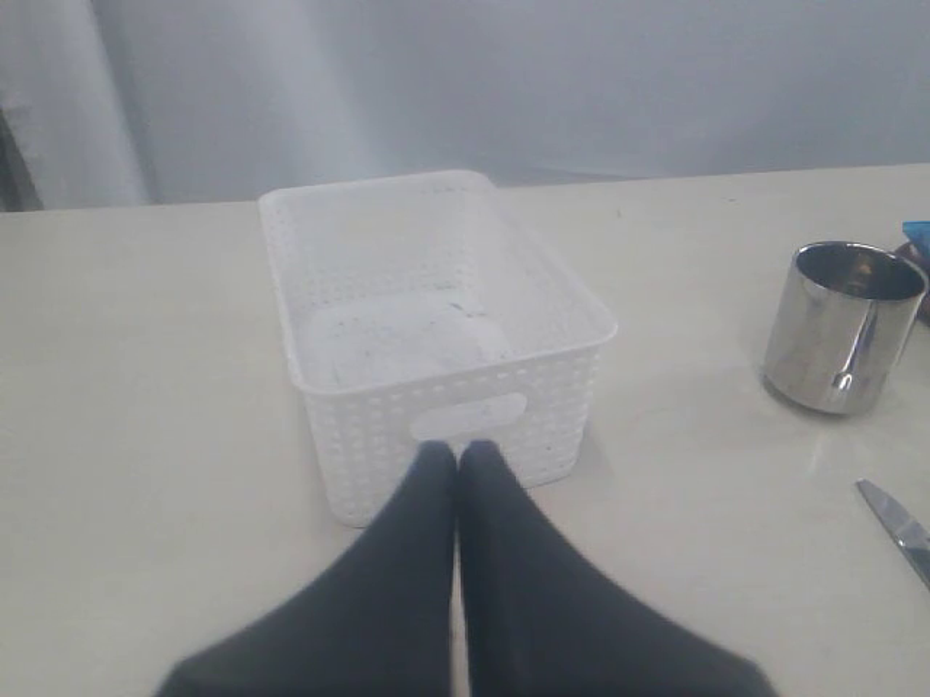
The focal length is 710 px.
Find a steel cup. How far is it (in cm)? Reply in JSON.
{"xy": [843, 328], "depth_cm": 37.2}
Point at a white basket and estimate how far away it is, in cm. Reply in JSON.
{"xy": [435, 328], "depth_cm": 48.2}
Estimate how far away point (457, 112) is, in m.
0.828
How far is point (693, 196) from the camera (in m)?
0.672
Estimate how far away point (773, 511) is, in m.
0.351
